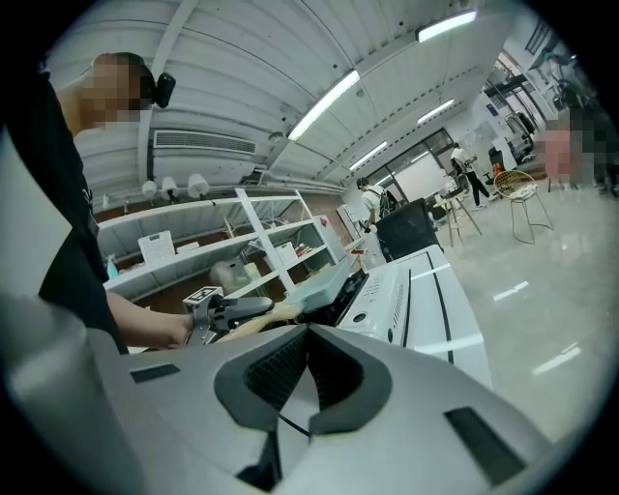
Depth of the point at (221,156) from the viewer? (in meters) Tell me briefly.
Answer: It's roughly 1.5 meters from the lens.
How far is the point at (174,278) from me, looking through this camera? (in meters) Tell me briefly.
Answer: The camera is 1.1 meters from the point at (174,278).
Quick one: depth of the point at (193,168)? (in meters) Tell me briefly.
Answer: Estimated at 1.3 meters.
